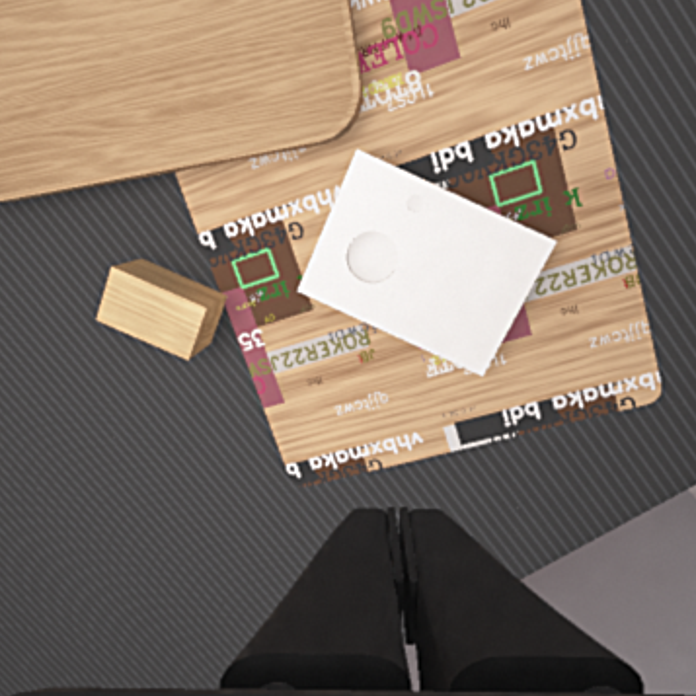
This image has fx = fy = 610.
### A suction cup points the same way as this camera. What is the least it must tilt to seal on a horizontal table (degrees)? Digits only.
17

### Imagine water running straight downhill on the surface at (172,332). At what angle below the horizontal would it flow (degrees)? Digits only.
0

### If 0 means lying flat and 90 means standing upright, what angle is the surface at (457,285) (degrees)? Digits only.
0

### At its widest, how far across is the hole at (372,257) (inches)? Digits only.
1.5

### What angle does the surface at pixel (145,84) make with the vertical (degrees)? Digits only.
90

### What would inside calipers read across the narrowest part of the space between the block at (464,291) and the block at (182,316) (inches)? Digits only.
2.6

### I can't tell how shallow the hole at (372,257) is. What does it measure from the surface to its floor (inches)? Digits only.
0.4

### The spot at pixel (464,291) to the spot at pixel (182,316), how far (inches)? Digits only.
8.3

